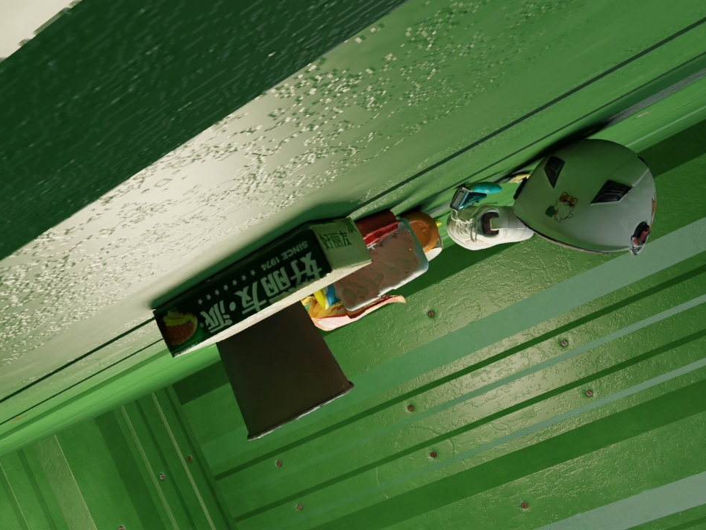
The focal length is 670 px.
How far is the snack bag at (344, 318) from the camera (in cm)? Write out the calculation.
Opposite edges: (303, 303), (406, 301)
Actual size across the view ≈ 20.0 cm
Apparent size = √((406 - 303)² + (303 - 301)²) = 103 px
Depth = focal length × actual size / apparent size = 670 × 20.0 / 103 = 130.1 cm
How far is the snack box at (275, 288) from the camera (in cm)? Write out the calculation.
Opposite edges: (161, 336), (360, 231)
Actual size across the view ≈ 26.0 cm
Apparent size = √((360 - 161)² + (336 - 231)²) = 225 px
Depth = focal length × actual size / apparent size = 670 × 26.0 / 225 = 77.4 cm
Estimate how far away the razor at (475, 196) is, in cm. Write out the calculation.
Opposite edges: (449, 207), (498, 184)
Actual size across the view ≈ 8.5 cm
Apparent size = √((498 - 449)² + (207 - 184)²) = 54 px
Depth = focal length × actual size / apparent size = 670 × 8.5 / 54 = 105.5 cm
